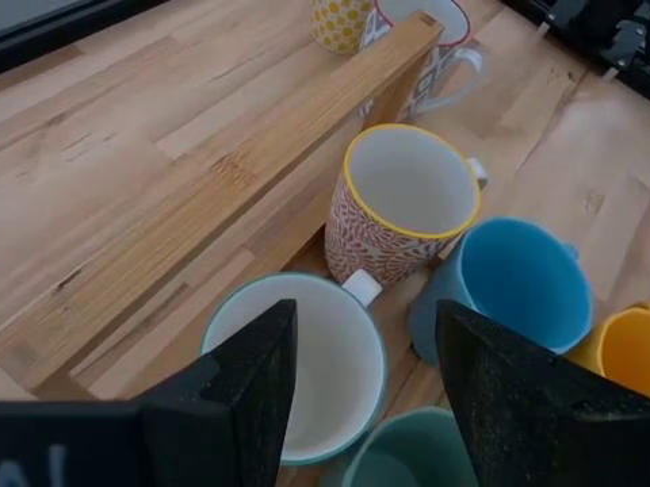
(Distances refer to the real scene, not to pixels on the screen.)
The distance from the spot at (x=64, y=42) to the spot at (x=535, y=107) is 0.499 m.
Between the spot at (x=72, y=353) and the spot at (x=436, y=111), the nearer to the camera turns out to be the spot at (x=72, y=353).
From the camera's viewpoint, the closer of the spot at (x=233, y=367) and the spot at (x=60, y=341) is the spot at (x=233, y=367).
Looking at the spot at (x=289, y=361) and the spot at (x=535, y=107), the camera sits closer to the spot at (x=289, y=361).
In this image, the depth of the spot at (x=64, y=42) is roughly 0.391 m.
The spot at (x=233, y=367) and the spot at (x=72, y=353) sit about 0.076 m from each other.
